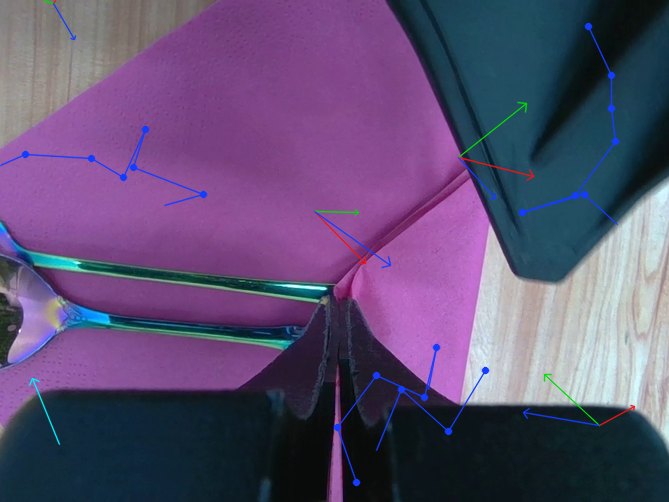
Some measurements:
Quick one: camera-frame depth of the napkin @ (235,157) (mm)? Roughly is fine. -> 156 millimetres
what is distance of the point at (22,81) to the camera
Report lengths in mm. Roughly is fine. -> 146 millimetres
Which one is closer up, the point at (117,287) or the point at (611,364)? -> The point at (117,287)
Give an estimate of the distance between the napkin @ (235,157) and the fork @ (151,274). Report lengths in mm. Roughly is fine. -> 49 millimetres
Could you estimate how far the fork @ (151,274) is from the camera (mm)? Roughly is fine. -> 156 millimetres
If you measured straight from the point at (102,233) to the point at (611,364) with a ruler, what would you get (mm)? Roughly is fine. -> 202 millimetres
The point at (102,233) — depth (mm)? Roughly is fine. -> 153 millimetres
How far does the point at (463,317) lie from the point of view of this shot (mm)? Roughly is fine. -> 171 millimetres
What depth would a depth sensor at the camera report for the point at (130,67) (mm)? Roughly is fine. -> 149 millimetres
